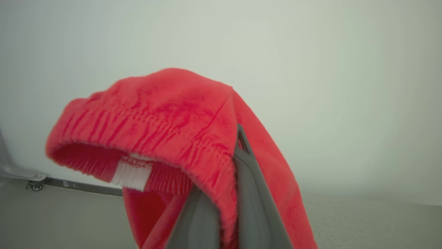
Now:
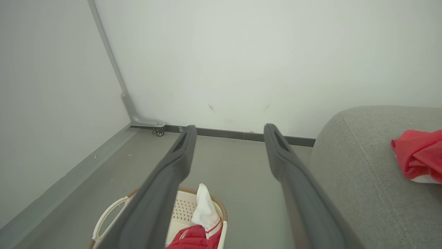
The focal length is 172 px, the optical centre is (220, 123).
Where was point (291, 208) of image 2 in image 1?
on the gripper
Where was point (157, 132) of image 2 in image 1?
[33, 186]
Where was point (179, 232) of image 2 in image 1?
out of view
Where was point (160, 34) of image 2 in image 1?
[49, 86]
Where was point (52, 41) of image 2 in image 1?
out of view
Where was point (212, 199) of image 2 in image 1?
out of view
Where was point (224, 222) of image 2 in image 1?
out of view
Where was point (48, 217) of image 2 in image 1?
out of view
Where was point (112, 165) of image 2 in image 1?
out of view
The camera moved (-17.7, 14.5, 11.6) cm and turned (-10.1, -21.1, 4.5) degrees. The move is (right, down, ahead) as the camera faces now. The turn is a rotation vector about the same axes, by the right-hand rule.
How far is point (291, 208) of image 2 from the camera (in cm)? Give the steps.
Same point in image 1: it moves with the camera, so can't triangulate
Depth by eye ≈ 7.1 cm
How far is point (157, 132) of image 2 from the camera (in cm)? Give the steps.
Same point in image 1: (33, 186)
Lens distortion: too large to triangulate
Depth by eye ≈ 99.2 cm
